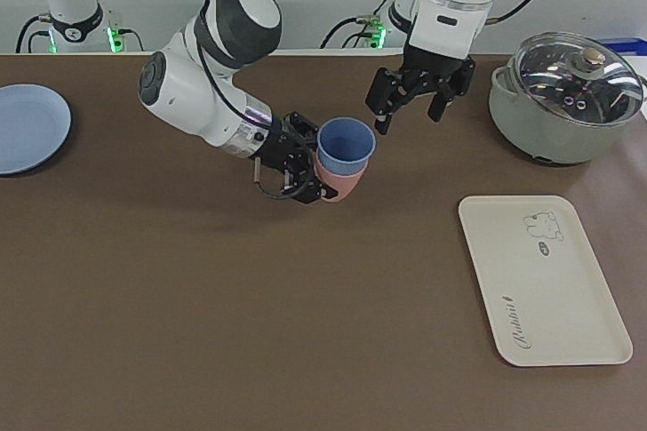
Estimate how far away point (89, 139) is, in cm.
109.9
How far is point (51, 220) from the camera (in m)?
0.99
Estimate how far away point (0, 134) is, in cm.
108.4
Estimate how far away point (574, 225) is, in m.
0.99
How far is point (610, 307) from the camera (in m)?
0.91
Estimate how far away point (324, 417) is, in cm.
80.5
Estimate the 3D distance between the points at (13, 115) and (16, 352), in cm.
48.6
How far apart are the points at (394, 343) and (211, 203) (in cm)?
39.5
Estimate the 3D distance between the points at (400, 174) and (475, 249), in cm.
19.4
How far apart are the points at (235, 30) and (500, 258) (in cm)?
62.6
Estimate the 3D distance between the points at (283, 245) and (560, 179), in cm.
56.1
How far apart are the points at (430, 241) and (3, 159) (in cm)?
81.7
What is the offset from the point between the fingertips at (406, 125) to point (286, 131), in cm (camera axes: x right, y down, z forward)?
-17.1, 0.7, 0.6
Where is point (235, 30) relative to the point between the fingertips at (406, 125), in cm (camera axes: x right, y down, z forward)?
-24.1, -11.2, -10.1
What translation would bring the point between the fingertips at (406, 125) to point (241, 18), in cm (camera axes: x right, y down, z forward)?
-23.5, -12.6, -10.5
